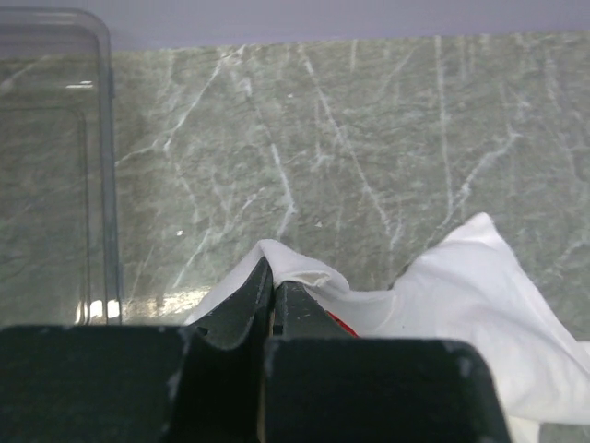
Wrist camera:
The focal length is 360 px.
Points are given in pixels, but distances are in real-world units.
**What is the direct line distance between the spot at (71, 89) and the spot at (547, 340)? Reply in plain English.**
The Euclidean distance from the spot at (71, 89) to the spot at (547, 340) measures 28.2 in.

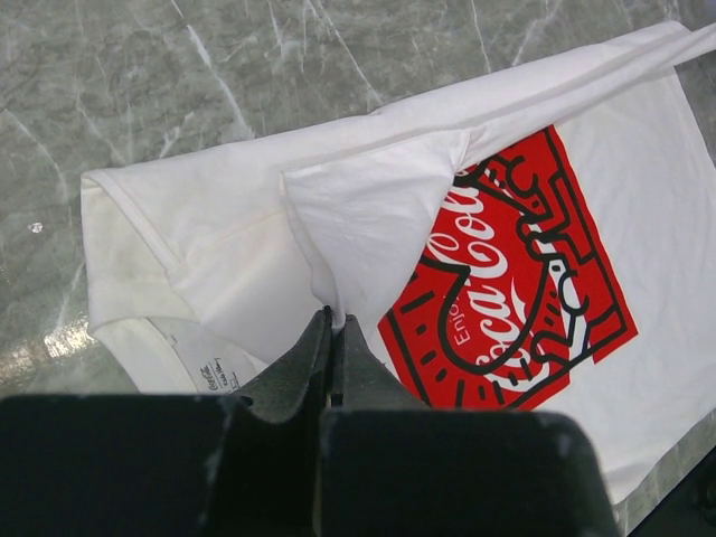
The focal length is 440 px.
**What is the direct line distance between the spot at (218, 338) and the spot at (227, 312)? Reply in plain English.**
The Euclidean distance from the spot at (218, 338) to the spot at (227, 312) measures 0.7 in.

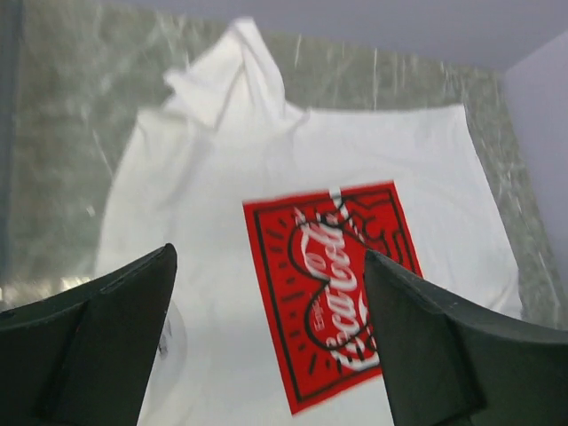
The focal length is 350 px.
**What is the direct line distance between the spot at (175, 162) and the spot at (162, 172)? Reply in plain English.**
The Euclidean distance from the spot at (175, 162) to the spot at (162, 172) measures 0.8 in.

